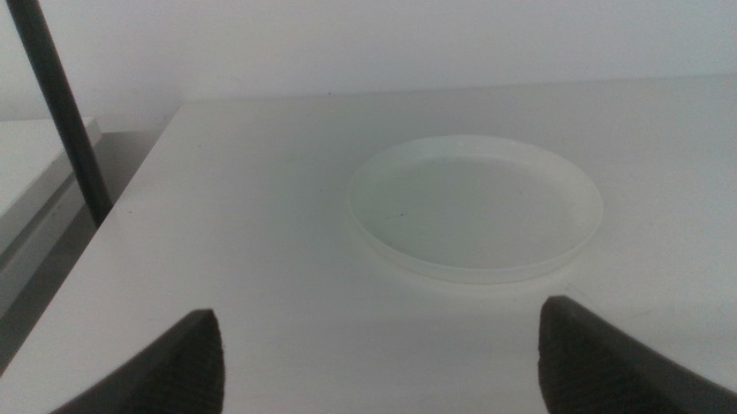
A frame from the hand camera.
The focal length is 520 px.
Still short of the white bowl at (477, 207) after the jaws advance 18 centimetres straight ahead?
Yes.
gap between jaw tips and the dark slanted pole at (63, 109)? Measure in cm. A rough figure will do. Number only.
39
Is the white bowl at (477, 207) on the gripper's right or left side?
right
